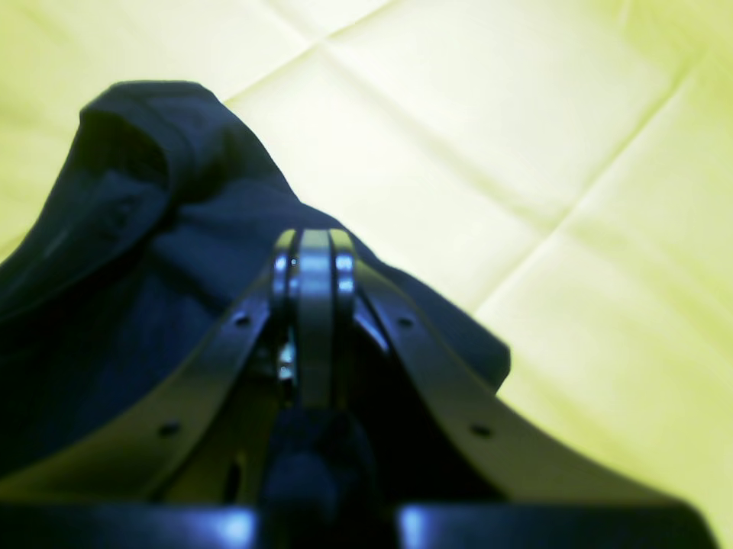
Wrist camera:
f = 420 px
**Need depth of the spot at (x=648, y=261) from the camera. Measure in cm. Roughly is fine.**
35 cm

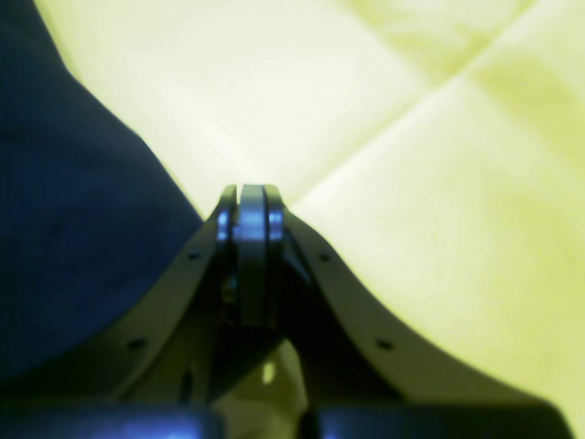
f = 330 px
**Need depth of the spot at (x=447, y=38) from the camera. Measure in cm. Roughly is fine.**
18 cm

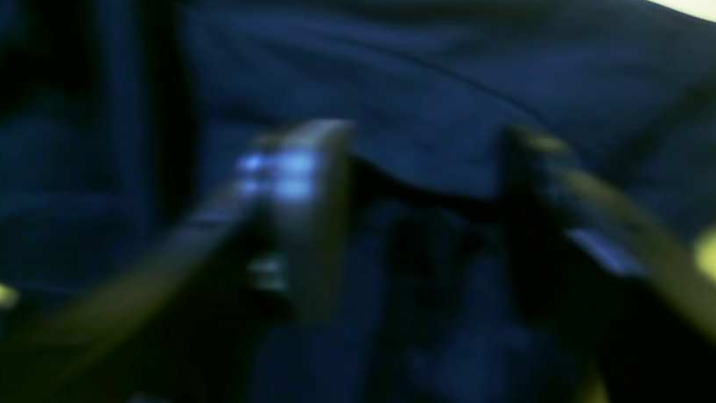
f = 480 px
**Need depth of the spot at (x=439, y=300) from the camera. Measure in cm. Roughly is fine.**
18 cm

